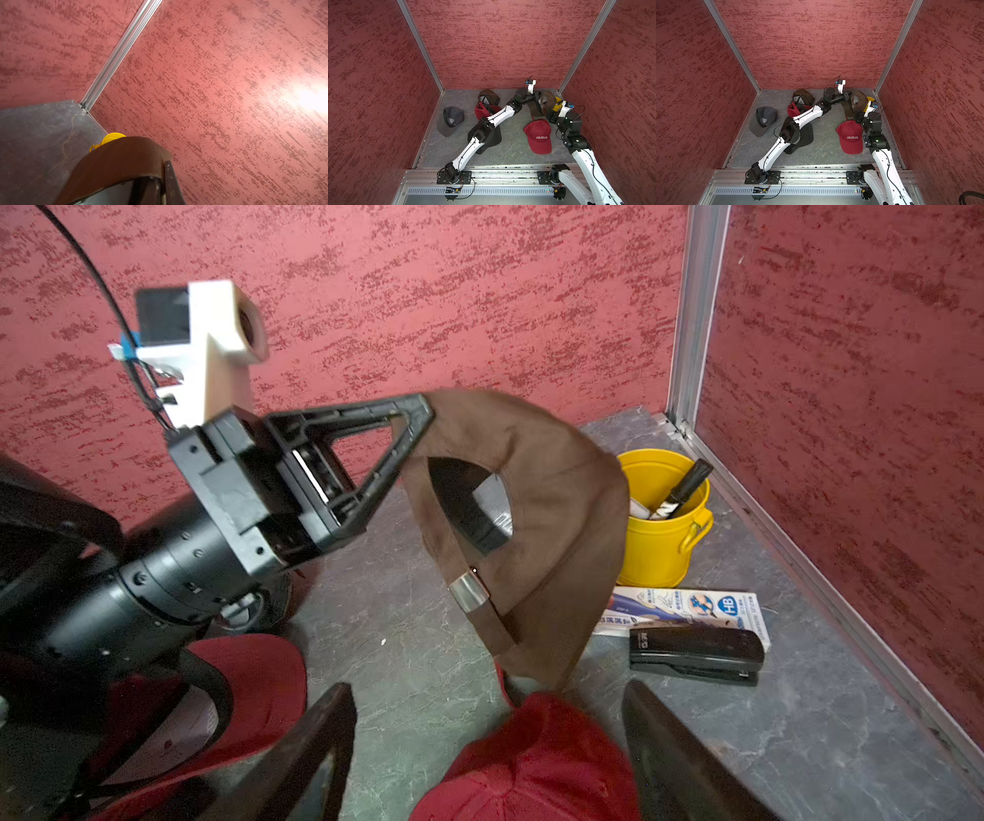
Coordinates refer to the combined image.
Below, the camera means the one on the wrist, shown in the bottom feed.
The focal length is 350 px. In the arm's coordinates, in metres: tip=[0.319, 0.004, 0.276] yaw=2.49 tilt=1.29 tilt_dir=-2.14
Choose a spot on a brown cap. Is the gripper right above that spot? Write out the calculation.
Brown cap: at (559, 481)
Where the gripper would land: (568, 806)
Offset right in the picture ≈ 0.029 m (measured parallel to the ground, though from here the point appears left of the landing spot)
Offset up in the picture ≈ 0.124 m
Picture right, in the arm's axes = (cos(yaw), sin(yaw)) = (cos(2.49), sin(2.49)) = (-0.795, 0.606)
Picture up, in the arm's axes = (-sin(yaw), cos(yaw)) = (-0.606, -0.795)
Move = offset right * picture right + offset up * picture up = 0.029 * (-0.795, 0.606) + 0.124 * (-0.606, -0.795) = (-0.098, -0.081) m
Goal = tip + move = (0.319, 0.004) + (-0.098, -0.081) = (0.221, -0.077) m
Length of the move = sqrt((-0.098)^2 + (-0.081)^2) = 0.127 m
Lined up (within 0.02 m)? 0.127 >= 0.02, so no
